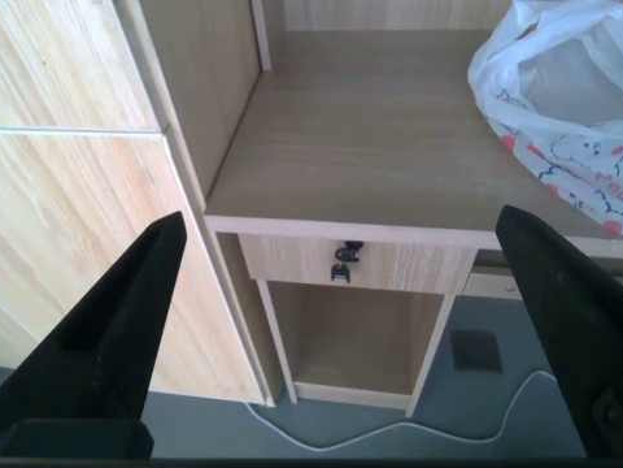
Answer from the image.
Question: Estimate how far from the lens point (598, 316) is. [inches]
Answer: 3 inches

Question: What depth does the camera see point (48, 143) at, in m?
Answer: 0.43 metres

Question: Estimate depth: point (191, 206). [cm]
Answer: 47 centimetres

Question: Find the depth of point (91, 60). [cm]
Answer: 35 centimetres

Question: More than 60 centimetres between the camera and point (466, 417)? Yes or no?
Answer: yes

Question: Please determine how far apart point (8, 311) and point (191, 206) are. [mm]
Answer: 507 millimetres

